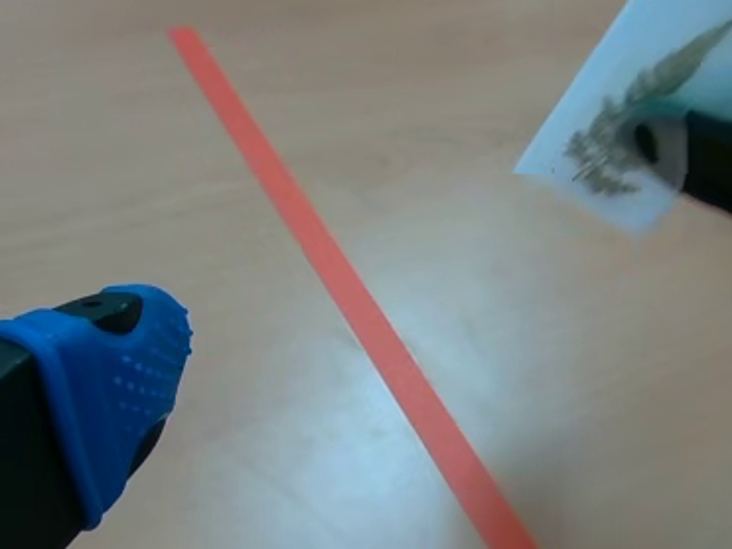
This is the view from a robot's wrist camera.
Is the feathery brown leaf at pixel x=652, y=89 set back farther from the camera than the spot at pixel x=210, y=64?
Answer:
No.
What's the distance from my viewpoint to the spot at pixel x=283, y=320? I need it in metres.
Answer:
Roughly 0.401 metres.
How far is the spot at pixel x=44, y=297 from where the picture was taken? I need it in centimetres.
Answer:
Roughly 40.2 centimetres.
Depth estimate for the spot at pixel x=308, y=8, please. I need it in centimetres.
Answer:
Roughly 60.3 centimetres.
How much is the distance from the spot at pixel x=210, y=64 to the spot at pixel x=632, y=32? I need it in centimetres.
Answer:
Roughly 37.3 centimetres.
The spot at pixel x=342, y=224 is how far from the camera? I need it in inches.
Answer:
Roughly 17.7 inches.
